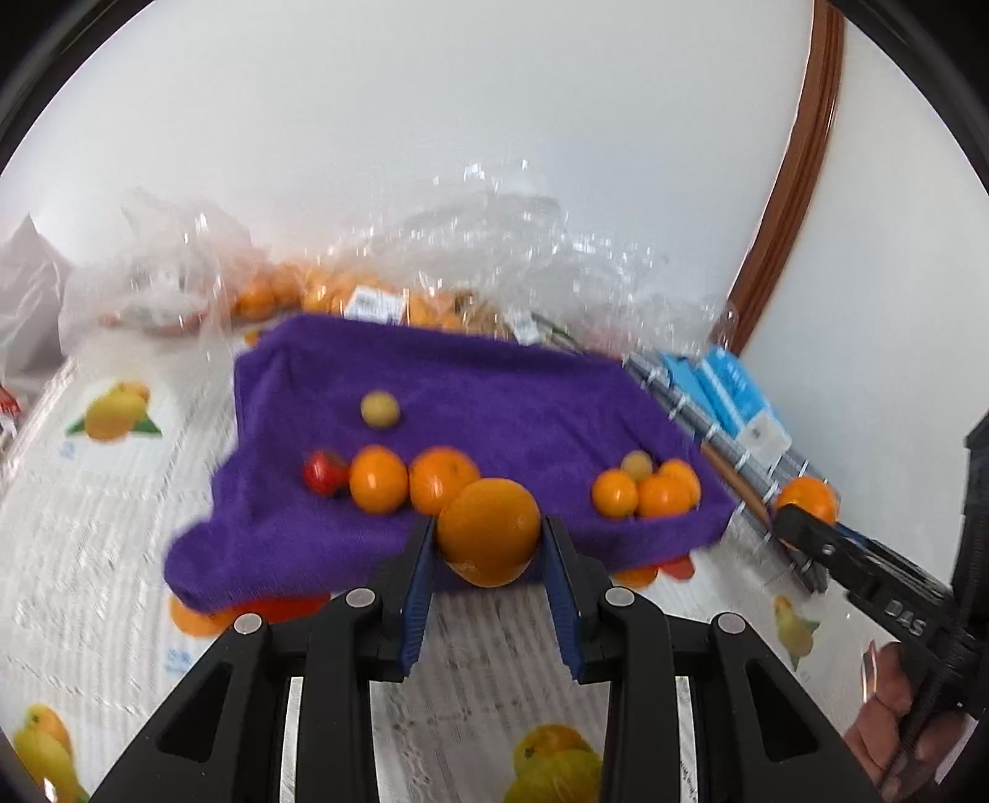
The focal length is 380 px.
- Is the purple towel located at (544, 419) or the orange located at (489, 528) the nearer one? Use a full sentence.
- Comparing the purple towel located at (544, 419) and the orange located at (489, 528), the smaller distance from the camera belongs to the orange.
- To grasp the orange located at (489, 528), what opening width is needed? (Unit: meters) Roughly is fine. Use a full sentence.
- In reality, the orange located at (489, 528) is 0.03 metres wide.
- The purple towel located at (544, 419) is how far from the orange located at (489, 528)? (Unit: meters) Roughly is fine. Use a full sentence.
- Measured in 3D, the distance from the orange located at (489, 528) to the purple towel located at (544, 419) is 0.22 metres.
